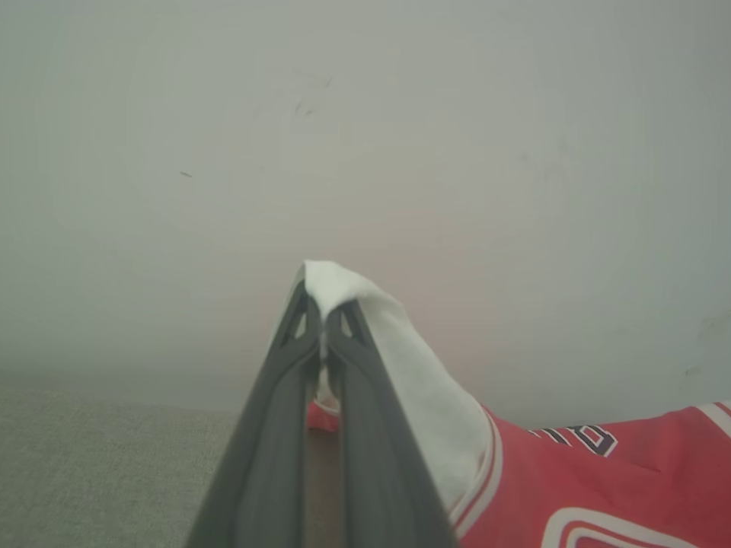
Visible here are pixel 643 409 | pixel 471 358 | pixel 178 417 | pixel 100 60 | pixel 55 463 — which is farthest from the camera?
pixel 643 409

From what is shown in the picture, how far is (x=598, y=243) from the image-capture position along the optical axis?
0.521 metres

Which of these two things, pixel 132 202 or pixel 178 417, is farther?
pixel 132 202

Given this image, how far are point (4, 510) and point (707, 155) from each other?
76.9cm

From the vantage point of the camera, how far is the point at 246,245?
0.448m

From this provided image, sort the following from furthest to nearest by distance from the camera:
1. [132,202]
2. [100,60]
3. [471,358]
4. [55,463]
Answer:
[471,358], [132,202], [100,60], [55,463]

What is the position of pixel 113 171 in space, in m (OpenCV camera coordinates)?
(-0.284, -0.116, 0.391)

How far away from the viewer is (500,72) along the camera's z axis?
414 mm

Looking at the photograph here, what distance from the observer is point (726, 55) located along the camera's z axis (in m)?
0.440

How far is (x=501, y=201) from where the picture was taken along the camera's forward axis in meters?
0.475

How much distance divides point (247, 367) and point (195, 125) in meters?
0.323

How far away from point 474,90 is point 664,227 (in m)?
0.340

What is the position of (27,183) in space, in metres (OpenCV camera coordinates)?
(-0.385, -0.103, 0.381)

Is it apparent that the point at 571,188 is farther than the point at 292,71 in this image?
Yes

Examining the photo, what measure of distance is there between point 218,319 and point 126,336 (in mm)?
126

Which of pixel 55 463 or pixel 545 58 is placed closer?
pixel 55 463

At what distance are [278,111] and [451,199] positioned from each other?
22.9 centimetres

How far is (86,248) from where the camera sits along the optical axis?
0.419m

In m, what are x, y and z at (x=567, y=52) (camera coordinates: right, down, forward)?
(0.227, -0.249, 0.415)

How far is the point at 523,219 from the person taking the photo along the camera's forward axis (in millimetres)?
490

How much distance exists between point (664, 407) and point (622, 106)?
53.5cm

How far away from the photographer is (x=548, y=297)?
545 mm

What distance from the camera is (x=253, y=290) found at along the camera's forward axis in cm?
47.2
